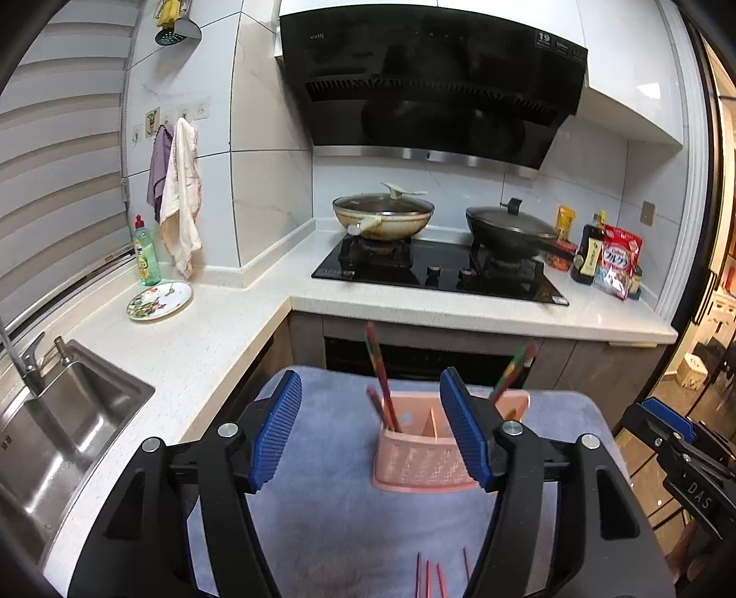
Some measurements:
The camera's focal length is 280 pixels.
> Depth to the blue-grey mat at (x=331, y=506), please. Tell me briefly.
It's roughly 30.0 cm from the lens.
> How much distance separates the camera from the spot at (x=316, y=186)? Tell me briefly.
112.8 cm from the camera.
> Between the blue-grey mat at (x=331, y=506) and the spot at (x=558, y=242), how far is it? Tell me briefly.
Roughly 114.3 cm in a straight line.
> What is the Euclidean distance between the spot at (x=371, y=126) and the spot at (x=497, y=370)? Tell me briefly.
It comes to 89.8 cm.
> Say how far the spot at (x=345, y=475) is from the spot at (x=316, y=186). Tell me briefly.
My estimate is 108.7 cm.
